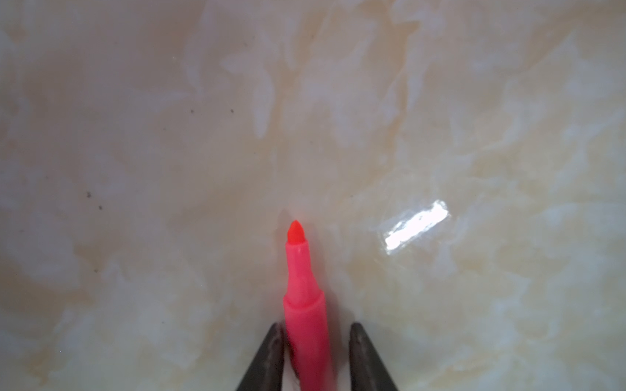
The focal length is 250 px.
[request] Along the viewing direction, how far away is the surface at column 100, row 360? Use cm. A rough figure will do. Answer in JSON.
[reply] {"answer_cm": 10}
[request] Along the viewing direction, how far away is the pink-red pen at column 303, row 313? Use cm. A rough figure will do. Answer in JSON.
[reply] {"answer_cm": 8}
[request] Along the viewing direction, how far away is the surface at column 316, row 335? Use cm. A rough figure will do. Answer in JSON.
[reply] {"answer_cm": 8}
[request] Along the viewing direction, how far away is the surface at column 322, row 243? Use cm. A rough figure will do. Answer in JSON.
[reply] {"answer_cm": 9}
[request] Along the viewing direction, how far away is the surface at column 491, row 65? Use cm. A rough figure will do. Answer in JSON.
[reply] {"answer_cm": 8}
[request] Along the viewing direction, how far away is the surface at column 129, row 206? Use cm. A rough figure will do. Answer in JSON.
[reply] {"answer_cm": 9}
